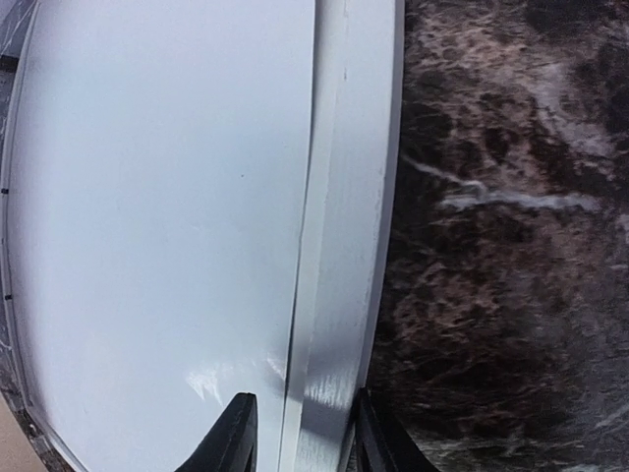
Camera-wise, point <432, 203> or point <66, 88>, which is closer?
Point <432, 203>
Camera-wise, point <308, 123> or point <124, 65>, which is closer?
Point <308, 123>
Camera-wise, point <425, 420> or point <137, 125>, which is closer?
Point <425, 420>
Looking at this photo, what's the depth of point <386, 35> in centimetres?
8.6 cm
